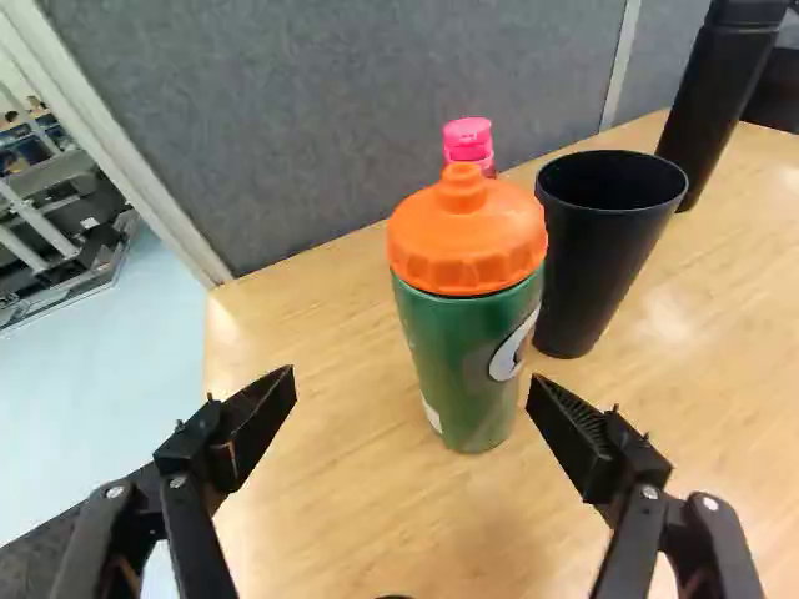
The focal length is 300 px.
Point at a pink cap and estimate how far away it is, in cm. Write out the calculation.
Location: (468, 140)
Edges: (443, 148), (493, 145)
Span in the image = √((493 - 443)² + (148 - 145)²) = 50 px
Actual span ≈ 4.9 cm
Depth = focal length · actual span / span in the image = 300 · 4.9 / 50 = 29.4 cm
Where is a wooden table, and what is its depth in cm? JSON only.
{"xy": [337, 499], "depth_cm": 24.3}
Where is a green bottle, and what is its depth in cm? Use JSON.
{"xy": [466, 356], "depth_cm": 14.0}
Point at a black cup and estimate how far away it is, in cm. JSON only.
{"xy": [599, 250], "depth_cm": 19.2}
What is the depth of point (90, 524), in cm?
8.5
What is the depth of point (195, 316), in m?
1.575
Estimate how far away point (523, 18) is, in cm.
45.8
